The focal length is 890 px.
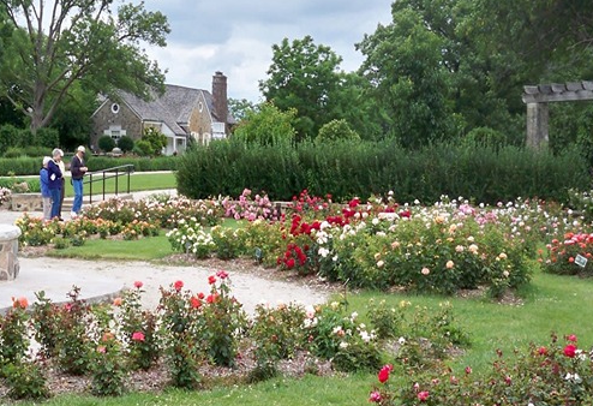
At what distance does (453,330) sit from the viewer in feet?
22.6

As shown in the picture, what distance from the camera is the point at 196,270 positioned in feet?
36.7

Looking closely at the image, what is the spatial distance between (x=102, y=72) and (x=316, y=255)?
4025 cm

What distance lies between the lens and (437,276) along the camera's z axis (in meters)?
9.39

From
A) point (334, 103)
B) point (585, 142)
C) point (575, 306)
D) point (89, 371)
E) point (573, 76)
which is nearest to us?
point (89, 371)

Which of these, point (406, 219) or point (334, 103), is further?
point (334, 103)

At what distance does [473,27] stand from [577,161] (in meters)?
10.3

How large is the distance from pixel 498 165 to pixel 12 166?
20.1 metres

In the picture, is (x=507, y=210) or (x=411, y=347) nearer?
(x=411, y=347)

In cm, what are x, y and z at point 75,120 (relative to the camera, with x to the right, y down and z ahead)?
(-1392, -516, 5488)

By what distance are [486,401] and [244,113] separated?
67.8 m

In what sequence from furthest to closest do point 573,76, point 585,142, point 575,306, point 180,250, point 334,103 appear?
point 334,103 > point 573,76 > point 585,142 > point 180,250 > point 575,306

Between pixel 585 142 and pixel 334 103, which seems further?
pixel 334 103

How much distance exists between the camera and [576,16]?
2854 centimetres

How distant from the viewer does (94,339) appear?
592 centimetres

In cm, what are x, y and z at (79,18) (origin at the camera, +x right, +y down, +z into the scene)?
(-1199, -1020, 4831)

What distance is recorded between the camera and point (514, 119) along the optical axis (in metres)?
39.7

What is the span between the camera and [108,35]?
47969mm

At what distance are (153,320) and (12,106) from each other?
50929 millimetres

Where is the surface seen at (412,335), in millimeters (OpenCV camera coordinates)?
(841, 969, 6572)

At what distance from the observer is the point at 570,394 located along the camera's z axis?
13.1 feet

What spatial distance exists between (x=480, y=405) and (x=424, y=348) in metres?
2.58

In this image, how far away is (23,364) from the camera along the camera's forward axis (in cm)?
541
